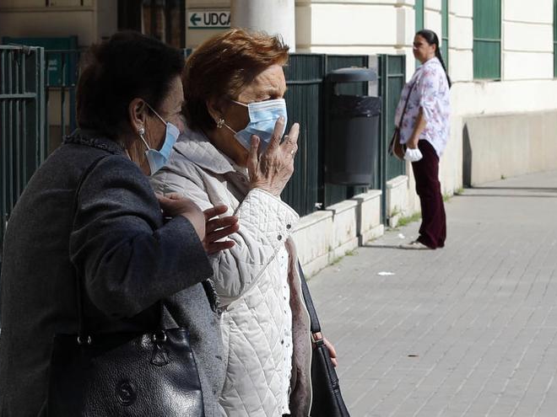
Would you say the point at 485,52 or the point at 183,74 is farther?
the point at 485,52

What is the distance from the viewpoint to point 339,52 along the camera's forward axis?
46.2ft

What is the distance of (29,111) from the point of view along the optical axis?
632cm

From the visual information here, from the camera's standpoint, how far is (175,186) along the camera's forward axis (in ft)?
11.6

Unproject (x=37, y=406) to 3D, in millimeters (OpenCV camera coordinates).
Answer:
(-506, 416, 2984)

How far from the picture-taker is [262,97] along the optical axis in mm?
3720

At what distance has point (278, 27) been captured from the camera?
10.8 m

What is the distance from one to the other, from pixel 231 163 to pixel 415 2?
11.6m

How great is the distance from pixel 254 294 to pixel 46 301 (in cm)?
70

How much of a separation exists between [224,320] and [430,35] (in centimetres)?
855

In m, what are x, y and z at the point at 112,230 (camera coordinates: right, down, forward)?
(-0.33, 0.04, 2.86)

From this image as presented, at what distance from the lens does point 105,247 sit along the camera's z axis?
2837 mm

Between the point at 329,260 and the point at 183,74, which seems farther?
the point at 329,260

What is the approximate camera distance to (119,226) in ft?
9.42

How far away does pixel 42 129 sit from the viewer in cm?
633

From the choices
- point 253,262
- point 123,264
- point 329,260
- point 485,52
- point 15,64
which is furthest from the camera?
point 485,52

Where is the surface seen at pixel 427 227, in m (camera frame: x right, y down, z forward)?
(1.27, 0.16, 12.03)

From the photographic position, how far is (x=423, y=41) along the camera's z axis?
11.7m

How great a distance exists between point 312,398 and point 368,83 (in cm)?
901

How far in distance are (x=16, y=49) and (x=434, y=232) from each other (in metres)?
6.45

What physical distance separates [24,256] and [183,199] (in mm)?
397

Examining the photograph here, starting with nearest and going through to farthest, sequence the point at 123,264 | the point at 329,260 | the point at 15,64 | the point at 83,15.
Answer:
the point at 123,264
the point at 15,64
the point at 329,260
the point at 83,15

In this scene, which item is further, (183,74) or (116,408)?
(183,74)
